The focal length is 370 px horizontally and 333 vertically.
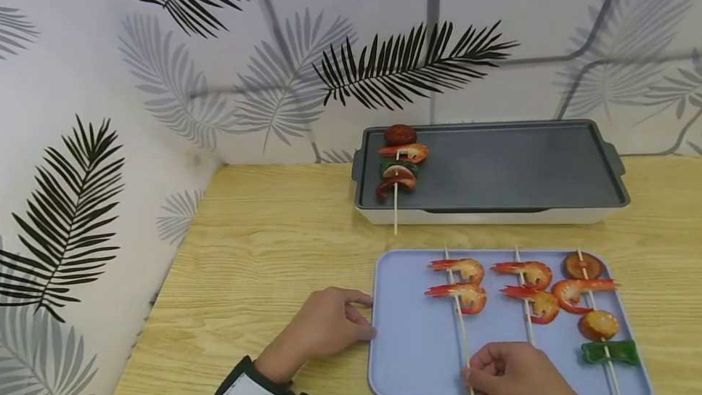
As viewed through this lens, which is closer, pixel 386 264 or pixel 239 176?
pixel 386 264

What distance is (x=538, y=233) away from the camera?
53.4cm

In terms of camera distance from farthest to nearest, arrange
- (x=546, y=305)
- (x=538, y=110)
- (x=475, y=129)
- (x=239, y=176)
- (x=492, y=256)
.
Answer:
(x=239, y=176)
(x=475, y=129)
(x=538, y=110)
(x=492, y=256)
(x=546, y=305)

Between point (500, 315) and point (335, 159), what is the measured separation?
0.405 metres

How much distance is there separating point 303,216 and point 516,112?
1.264ft

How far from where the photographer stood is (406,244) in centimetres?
56.0

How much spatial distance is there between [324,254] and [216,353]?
0.686 ft

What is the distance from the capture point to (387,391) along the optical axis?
0.413 m

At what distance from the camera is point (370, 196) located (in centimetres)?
55.4

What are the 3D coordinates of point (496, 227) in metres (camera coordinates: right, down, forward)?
(0.220, 0.050, 0.555)

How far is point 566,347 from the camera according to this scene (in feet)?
1.398

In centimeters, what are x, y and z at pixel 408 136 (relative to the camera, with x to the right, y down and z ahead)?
(9.0, -10.5, 59.1)

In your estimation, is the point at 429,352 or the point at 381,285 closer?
the point at 429,352

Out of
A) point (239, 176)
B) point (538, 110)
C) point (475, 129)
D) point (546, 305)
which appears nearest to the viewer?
point (546, 305)

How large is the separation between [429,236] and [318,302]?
22.0 centimetres

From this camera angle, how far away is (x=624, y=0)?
426mm

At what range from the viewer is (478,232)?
0.556 metres

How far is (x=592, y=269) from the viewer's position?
0.470m

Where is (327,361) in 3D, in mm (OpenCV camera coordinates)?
(-30, 231, 461)

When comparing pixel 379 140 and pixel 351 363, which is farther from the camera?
pixel 379 140

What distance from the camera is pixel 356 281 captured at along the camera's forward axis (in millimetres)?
525

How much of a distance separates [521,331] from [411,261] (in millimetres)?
170

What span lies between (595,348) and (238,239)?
0.522 m
